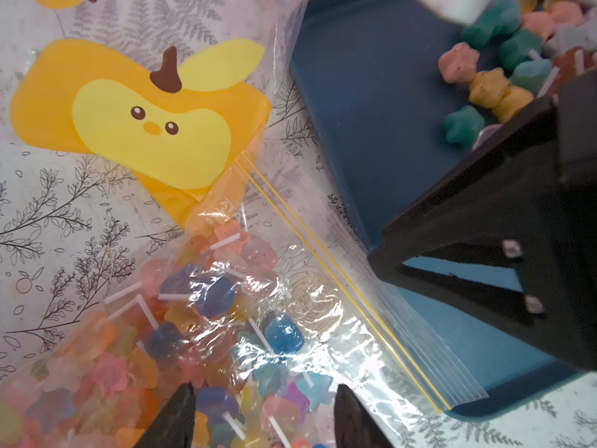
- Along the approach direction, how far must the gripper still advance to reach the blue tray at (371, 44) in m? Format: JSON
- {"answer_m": 0.167}
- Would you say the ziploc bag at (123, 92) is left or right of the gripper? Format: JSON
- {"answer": "left"}
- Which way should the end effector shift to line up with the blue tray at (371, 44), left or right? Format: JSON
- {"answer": "right"}
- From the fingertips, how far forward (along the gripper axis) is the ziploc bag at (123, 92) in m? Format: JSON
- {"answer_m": 0.105}
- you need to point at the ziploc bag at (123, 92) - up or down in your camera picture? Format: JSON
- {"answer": "up"}
